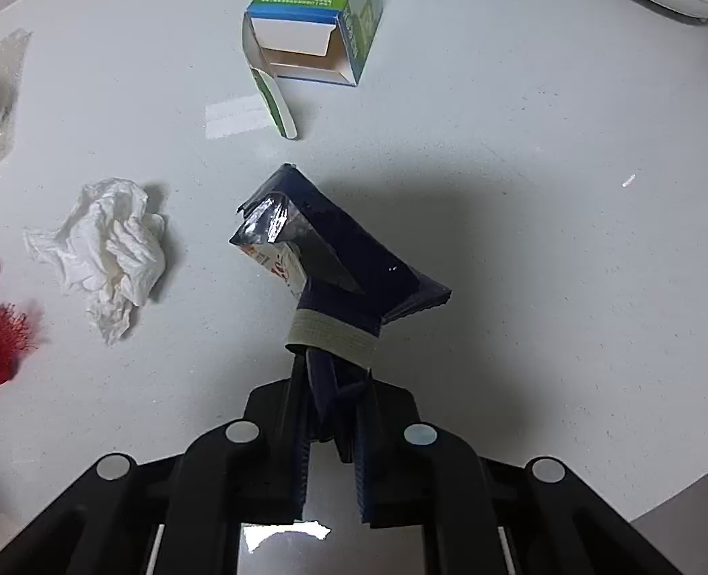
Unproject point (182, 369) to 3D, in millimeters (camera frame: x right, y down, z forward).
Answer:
(-72, 36, 163)

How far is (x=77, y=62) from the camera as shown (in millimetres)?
225

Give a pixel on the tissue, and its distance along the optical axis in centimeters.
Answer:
(110,251), 15.0 centimeters

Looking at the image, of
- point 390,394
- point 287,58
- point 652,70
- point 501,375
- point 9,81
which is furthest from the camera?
point 9,81

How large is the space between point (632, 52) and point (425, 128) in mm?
186

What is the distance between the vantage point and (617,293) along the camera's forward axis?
16.5 cm

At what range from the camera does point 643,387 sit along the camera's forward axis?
0.152 metres

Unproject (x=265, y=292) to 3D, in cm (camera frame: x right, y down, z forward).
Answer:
(-3.7, 0.2, 17.1)

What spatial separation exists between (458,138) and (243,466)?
17.5cm

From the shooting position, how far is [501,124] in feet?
0.628

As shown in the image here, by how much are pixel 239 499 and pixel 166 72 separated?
244 millimetres

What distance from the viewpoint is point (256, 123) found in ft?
0.644

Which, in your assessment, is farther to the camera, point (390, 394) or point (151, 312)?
point (151, 312)

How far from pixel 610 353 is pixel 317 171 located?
0.521 feet

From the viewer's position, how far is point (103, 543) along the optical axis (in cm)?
4.5

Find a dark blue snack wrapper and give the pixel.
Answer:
(325, 258)

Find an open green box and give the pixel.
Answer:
(318, 16)

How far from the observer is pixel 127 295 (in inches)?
6.06

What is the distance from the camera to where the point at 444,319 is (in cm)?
16.5

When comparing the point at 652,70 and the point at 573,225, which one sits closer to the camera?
the point at 573,225
